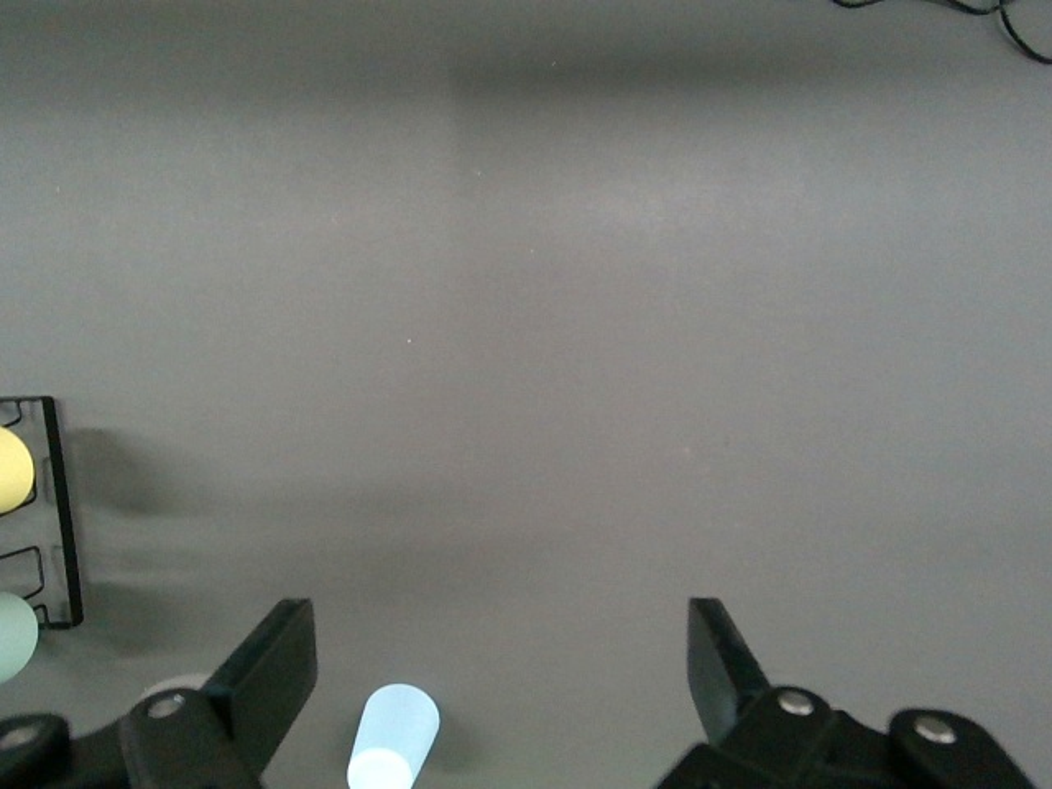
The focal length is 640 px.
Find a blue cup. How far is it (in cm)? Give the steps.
Location: (395, 740)
Endpoints: (356, 730), (429, 750)
Size in the image = √((429 - 356)² + (750 - 730)²) = 76 px
Physical size ≈ 7.0 cm
Distance = focal length · physical size / size in the image = 640 · 7.0 / 76 = 58.9 cm
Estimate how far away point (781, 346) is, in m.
0.568
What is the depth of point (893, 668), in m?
0.615
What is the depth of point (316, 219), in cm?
55.8
